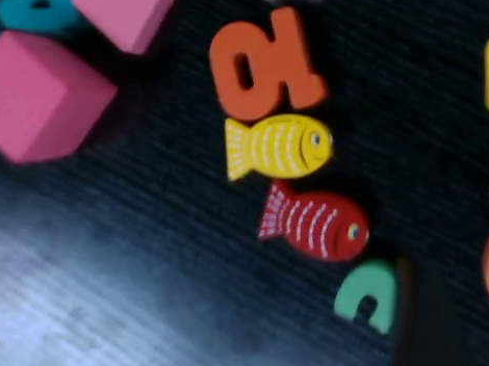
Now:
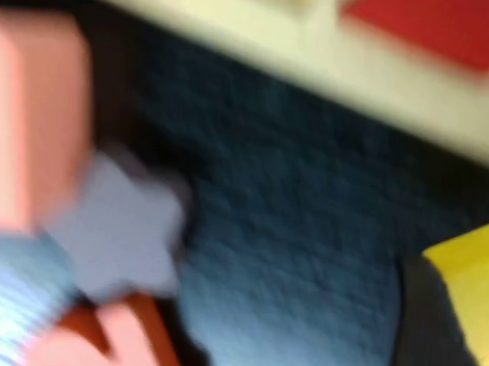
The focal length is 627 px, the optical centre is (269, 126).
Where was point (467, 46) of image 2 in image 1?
out of view
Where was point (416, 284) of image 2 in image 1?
on the gripper
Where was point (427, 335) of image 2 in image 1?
on the gripper
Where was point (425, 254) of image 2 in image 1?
on the gripper
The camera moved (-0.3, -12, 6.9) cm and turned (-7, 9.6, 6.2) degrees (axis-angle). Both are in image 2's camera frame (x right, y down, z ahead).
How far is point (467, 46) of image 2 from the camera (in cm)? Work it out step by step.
In image 1: out of view, so can't triangulate
Depth by eye ≈ 15.4 cm
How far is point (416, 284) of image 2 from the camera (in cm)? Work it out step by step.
In image 1: it moves with the camera, so can't triangulate
Depth by eye ≈ 9.8 cm
